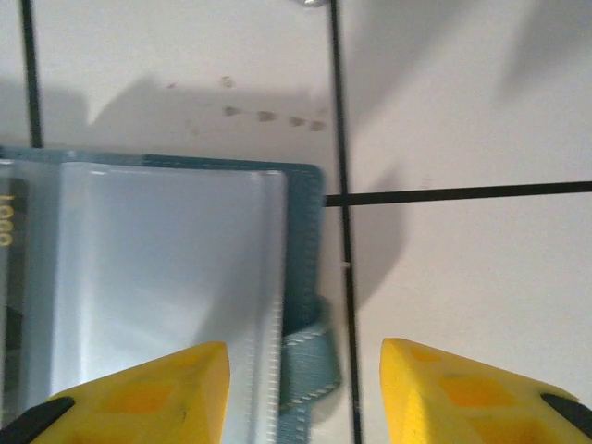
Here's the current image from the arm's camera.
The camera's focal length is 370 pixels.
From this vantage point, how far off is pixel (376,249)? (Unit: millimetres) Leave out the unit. 125
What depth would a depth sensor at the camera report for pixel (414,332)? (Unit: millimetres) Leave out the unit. 127
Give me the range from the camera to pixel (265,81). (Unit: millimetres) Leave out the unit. 122
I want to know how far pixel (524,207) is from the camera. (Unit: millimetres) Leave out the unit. 128
